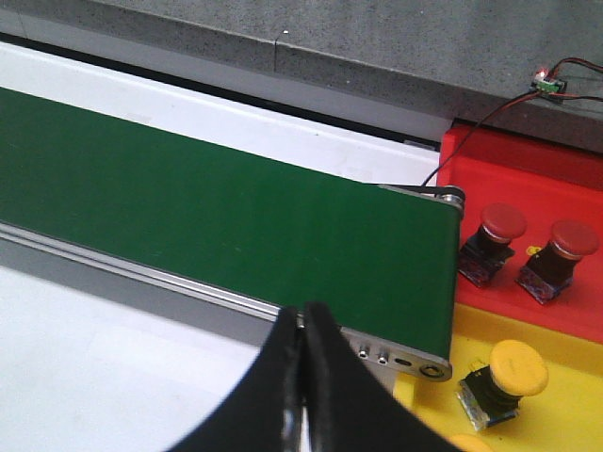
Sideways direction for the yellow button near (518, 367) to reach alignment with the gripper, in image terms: left.
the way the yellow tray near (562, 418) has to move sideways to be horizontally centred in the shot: left.
